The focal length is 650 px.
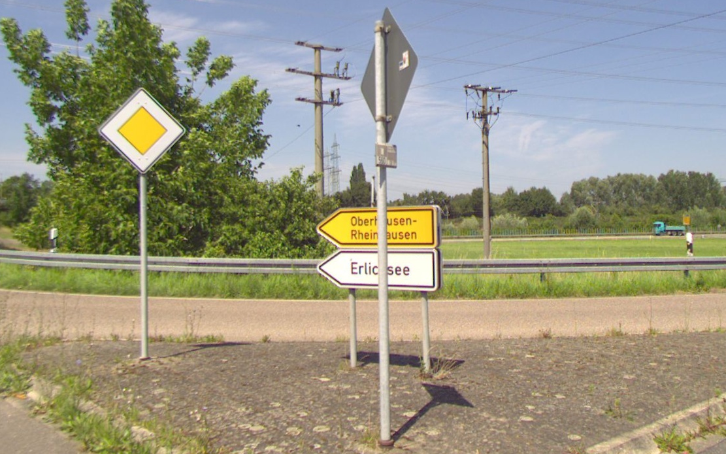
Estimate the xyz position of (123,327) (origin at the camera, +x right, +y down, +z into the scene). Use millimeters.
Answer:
(-3436, 1393, 9532)

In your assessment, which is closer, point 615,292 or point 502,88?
point 615,292

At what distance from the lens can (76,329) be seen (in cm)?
938

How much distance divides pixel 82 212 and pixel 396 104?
16106 mm

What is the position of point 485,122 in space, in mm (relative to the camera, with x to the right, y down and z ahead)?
(9666, -7865, 50218)

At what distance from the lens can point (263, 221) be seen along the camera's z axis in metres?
17.9

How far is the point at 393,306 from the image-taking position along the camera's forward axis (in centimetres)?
1208

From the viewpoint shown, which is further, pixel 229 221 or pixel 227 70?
pixel 227 70

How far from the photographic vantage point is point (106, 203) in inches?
722

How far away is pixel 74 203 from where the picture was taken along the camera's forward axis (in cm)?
1746

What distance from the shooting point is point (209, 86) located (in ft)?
68.1

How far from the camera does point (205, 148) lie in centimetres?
1834

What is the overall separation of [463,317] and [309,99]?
40617 mm

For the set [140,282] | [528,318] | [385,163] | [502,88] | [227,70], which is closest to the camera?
[385,163]

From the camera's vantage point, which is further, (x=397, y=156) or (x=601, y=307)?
(x=601, y=307)

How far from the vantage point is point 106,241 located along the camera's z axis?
18.0 meters

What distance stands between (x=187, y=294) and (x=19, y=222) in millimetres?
9857

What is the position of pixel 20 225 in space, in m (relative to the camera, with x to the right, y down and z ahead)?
(-10.56, -0.05, 20.47)

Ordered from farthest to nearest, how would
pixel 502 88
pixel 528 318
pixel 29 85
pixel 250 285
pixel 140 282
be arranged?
pixel 502 88
pixel 29 85
pixel 140 282
pixel 250 285
pixel 528 318

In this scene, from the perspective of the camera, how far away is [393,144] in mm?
3960

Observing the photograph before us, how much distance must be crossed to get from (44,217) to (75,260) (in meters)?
5.03

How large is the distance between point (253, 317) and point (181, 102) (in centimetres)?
1052

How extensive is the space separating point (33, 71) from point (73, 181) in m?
3.53
